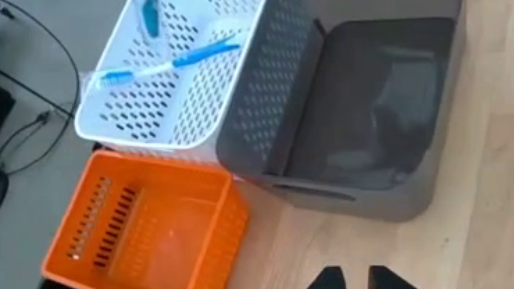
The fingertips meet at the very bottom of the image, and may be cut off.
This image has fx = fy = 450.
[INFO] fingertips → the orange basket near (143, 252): 32.3 centimeters
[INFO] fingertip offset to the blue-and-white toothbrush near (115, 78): 17.7 centimeters to the left / 2.5 centimeters up / 30.0 centimeters forward
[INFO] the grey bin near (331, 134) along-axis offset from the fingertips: 26.5 centimeters
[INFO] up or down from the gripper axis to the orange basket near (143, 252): down
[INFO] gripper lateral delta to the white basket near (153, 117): 15.9 centimeters to the left
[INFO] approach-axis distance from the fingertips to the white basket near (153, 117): 33.0 centimeters
